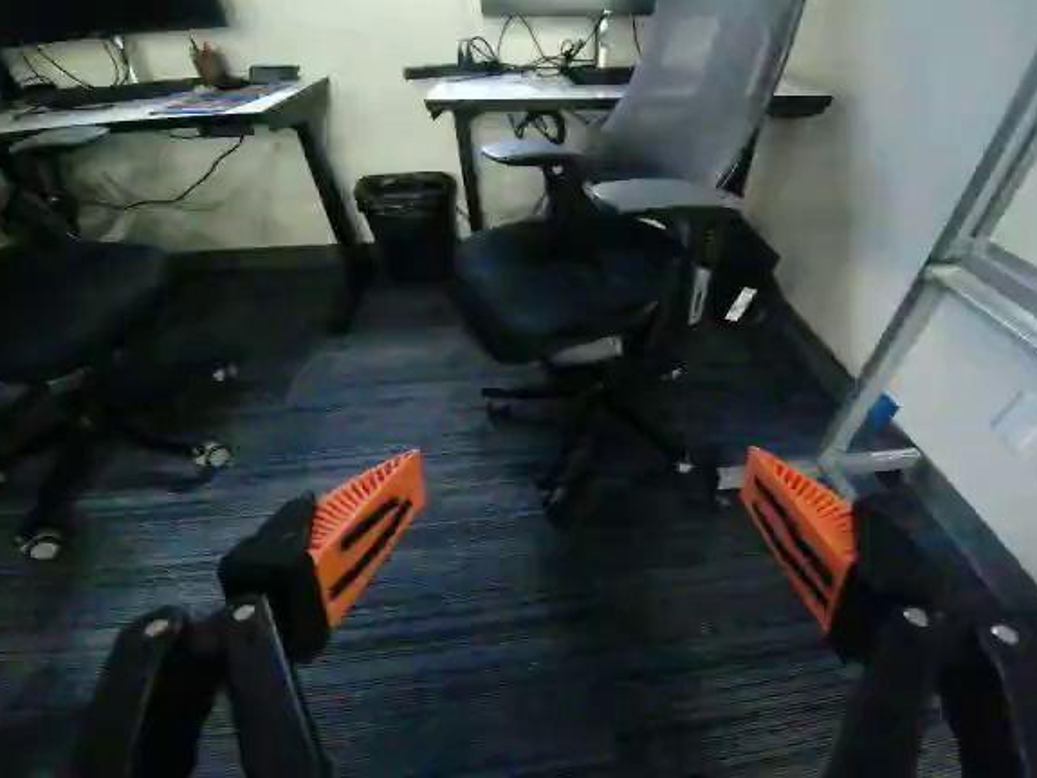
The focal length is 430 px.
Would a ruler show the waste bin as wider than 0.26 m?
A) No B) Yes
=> B) Yes
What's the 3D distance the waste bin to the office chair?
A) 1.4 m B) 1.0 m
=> A) 1.4 m
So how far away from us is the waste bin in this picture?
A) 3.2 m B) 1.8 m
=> B) 1.8 m
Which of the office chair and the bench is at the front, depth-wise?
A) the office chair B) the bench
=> A) the office chair
